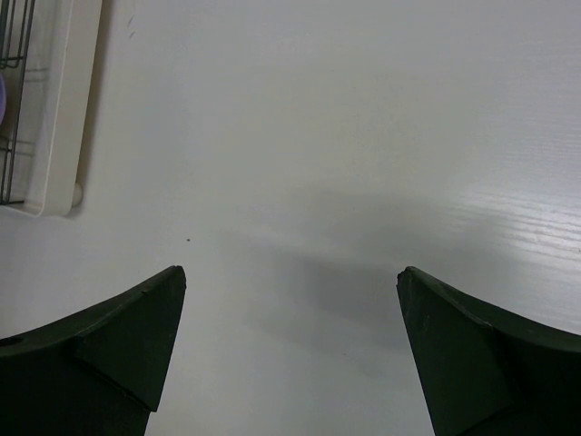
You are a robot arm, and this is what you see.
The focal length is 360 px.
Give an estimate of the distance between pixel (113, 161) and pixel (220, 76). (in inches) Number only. 6.6
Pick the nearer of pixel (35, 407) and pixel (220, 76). pixel (35, 407)
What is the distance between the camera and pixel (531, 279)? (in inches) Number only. 8.6
